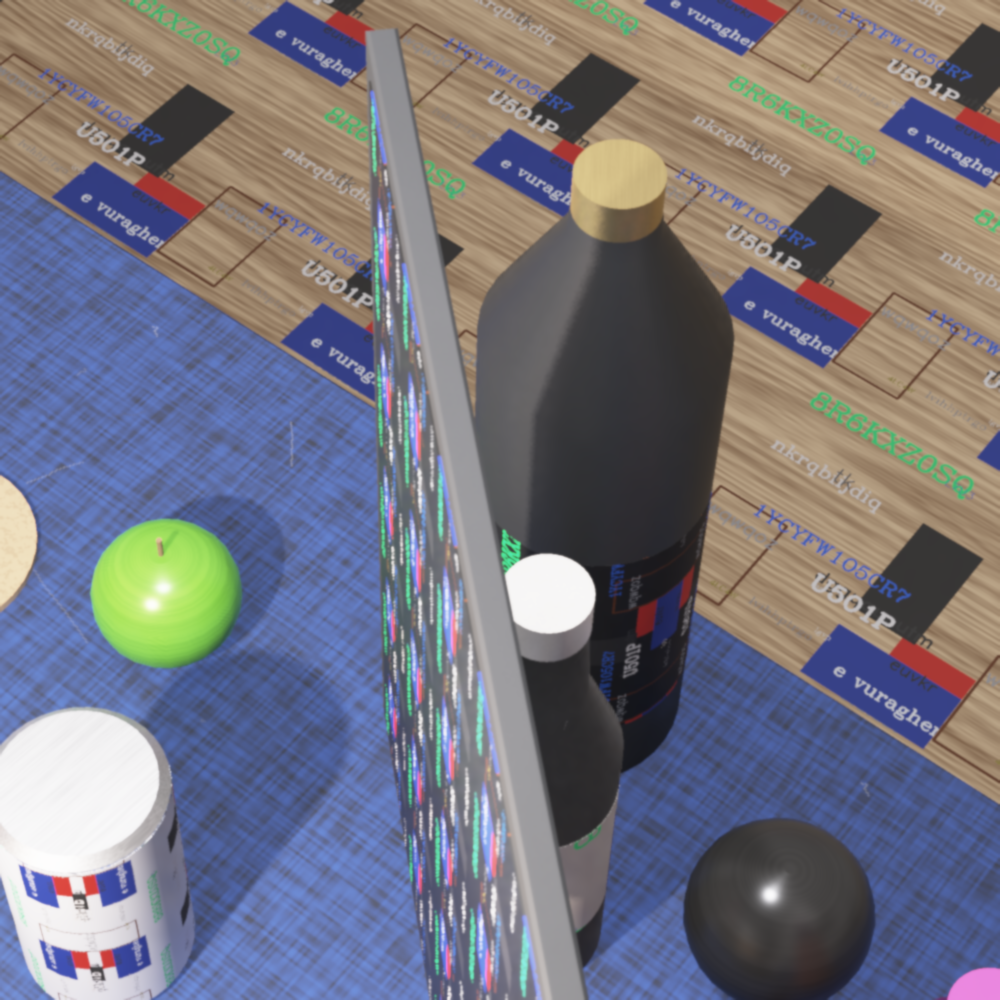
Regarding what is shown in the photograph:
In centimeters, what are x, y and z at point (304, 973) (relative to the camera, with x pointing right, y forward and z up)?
(-7.5, 98.5, -18.2)

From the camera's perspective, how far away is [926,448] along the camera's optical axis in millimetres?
2225

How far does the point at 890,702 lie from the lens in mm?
2073

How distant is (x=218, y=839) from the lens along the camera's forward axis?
1018mm

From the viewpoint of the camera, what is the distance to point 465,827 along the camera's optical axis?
1.978ft

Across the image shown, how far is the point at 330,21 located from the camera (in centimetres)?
251.6

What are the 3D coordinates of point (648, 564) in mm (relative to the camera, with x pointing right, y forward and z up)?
(53, 918, -23)

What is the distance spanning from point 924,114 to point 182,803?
5.276ft

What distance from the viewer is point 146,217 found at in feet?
7.74

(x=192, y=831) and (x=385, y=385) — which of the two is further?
(x=192, y=831)

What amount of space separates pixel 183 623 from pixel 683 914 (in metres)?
0.23

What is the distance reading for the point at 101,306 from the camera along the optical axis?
1.18m

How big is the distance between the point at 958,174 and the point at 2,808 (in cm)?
169.7

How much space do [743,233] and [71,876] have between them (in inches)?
62.14

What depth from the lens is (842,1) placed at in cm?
255.0

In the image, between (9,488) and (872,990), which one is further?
(9,488)

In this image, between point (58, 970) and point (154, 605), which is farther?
point (154, 605)

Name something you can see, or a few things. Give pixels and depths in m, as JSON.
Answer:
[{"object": "ball", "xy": [779, 912], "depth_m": 0.929}]
